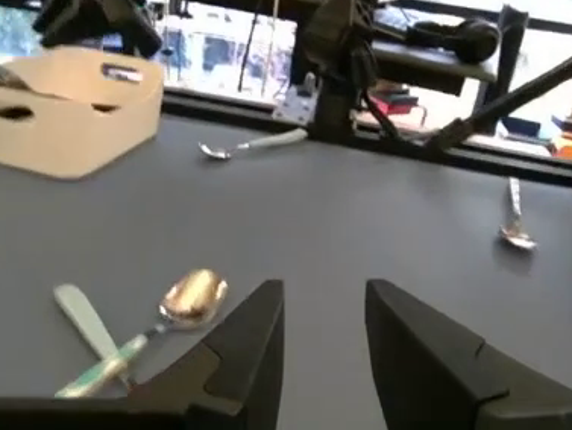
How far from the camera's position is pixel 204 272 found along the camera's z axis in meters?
0.341

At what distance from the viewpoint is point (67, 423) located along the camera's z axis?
35mm

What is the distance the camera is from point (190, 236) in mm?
412

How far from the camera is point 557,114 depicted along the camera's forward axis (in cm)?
304.5

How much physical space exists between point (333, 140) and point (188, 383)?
61.1 centimetres

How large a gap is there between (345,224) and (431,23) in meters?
0.807

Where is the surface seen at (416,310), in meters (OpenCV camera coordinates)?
(0.023, 0.017, 0.088)

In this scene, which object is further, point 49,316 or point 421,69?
point 421,69

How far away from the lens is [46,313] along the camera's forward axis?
308mm

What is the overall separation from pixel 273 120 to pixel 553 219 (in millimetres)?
356

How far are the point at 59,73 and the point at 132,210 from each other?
25.5 cm

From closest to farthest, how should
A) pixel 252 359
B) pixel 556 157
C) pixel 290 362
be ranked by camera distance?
pixel 252 359 → pixel 290 362 → pixel 556 157

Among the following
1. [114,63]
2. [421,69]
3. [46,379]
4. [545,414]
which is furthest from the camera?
[421,69]

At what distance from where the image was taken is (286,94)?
2.466 ft

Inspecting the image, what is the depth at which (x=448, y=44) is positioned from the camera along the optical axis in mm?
1039

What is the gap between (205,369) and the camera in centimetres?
6.5

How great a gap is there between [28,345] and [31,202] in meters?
0.177

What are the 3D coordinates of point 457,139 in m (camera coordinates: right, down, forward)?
(0.224, -0.099, 0.646)

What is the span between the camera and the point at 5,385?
0.257 meters

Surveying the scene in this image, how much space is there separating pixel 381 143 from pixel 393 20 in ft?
2.053

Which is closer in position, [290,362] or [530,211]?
[290,362]

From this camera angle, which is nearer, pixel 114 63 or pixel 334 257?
pixel 334 257

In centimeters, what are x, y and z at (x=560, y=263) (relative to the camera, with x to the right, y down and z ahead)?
(25.8, 4.6, 46.4)
